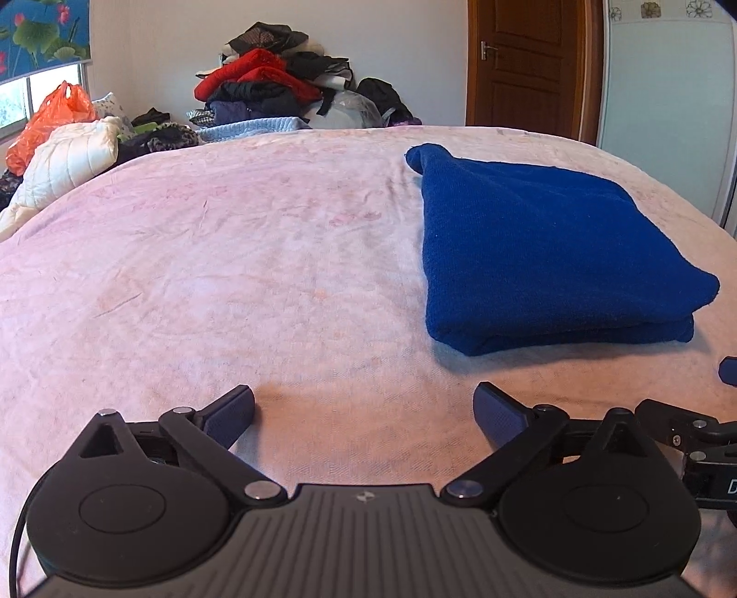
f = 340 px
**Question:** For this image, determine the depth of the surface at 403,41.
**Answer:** About 179.6 cm from the camera.

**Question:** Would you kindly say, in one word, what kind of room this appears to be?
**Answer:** Bedroom

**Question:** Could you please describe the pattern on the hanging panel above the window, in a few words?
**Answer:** Pink flowers and green leaves

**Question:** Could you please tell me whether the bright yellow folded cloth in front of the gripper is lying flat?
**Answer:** The folded cloth in front of the gripper is actually blue, not yellow, and it is lying flat.

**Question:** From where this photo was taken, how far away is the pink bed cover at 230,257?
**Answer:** Approximately 25.2 cm.

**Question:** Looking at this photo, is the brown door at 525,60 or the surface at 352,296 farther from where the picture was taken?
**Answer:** The farther one is the brown door at 525,60.

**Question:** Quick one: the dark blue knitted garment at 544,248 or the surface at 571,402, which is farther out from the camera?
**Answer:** The dark blue knitted garment at 544,248 is further away.

